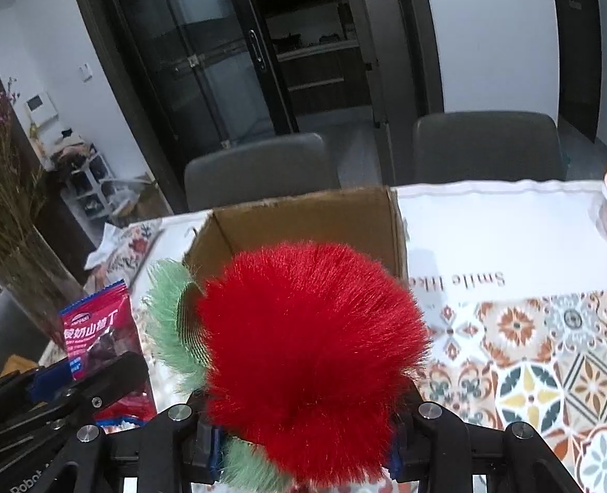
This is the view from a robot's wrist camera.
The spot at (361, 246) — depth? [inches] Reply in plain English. The spot at (361, 246) appears at a camera distance of 16.1 in.
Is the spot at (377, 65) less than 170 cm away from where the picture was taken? Yes
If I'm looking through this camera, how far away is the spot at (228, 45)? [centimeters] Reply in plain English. The distance between the lens and the spot at (228, 45) is 127.8 cm.
